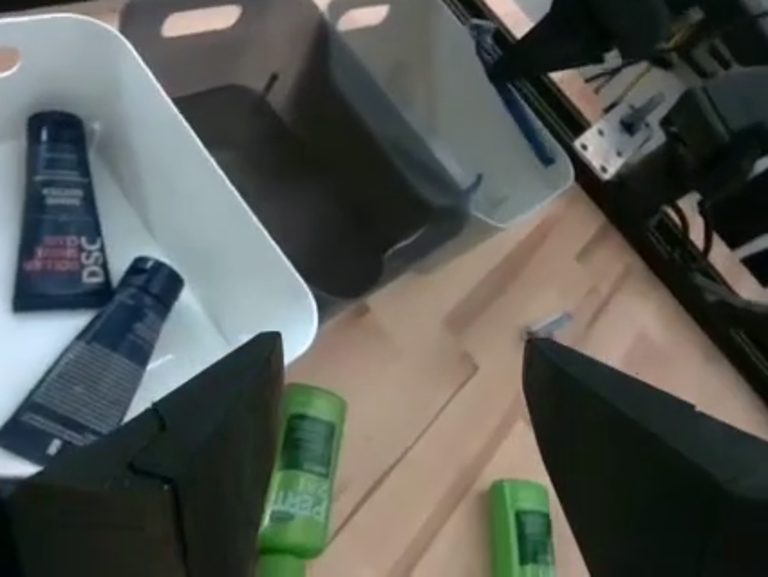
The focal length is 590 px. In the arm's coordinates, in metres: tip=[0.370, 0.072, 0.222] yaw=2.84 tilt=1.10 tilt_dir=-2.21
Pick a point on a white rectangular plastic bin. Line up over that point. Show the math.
White rectangular plastic bin: pixel (203, 236)
Where the gripper would land: (111, 551)
Error right in the picture: about -0.002 m
Error up in the picture: about 0.140 m
Picture right, in the arm's axes = (cos(yaw), sin(yaw)) = (cos(2.84), sin(2.84)) = (-0.955, 0.297)
Picture up, in the arm's axes = (-sin(yaw), cos(yaw)) = (-0.297, -0.955)
Move = error right * picture right + error up * picture up = -0.002 * (-0.955, 0.297) + 0.140 * (-0.297, -0.955) = (-0.040, -0.134) m
Goal = tip + move = (0.370, 0.072) + (-0.040, -0.134) = (0.330, -0.062) m
Distance to move = sqrt((-0.040)^2 + (-0.134)^2) = 0.140 m
Lined up before moving (within 0.02 m)? 0.140 >= 0.02, so no
